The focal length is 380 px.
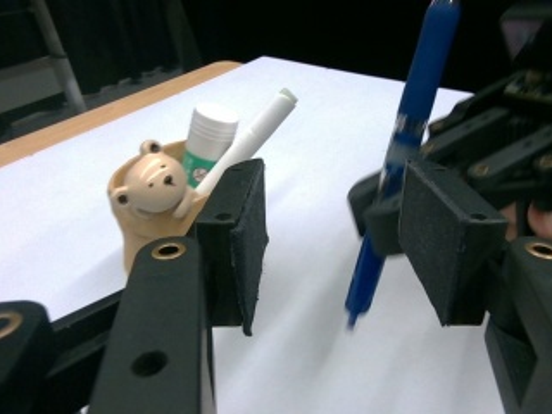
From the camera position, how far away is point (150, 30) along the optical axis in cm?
241.8

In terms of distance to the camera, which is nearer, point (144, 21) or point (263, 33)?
point (263, 33)

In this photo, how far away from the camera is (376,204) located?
148 mm

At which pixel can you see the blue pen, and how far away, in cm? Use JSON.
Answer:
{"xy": [407, 130], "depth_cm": 13.9}

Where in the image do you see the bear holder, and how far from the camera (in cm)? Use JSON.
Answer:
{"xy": [149, 211], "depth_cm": 18.0}

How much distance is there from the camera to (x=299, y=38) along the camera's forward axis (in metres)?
1.051

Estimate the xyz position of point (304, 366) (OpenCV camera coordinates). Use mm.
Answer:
(16, 86, 201)

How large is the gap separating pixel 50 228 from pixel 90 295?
0.295ft

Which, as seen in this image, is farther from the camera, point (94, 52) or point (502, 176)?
point (94, 52)

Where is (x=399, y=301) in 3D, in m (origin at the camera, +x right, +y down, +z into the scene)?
(0.078, 0.059, 0.229)

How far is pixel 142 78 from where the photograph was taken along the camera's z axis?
8.138 feet

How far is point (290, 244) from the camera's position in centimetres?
27.8

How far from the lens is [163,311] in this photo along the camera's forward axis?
62 millimetres

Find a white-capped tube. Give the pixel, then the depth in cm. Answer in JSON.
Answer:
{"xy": [207, 133], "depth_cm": 21.1}

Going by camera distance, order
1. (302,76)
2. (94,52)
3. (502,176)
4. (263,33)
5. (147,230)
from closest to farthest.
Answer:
(502,176), (147,230), (302,76), (263,33), (94,52)

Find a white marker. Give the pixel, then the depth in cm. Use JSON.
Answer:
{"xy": [254, 137], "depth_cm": 20.3}

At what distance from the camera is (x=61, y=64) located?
1.643m

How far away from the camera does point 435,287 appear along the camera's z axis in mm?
87

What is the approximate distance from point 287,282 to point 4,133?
83.87 inches

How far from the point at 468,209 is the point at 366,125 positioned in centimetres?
36.7

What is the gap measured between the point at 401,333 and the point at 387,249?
94mm
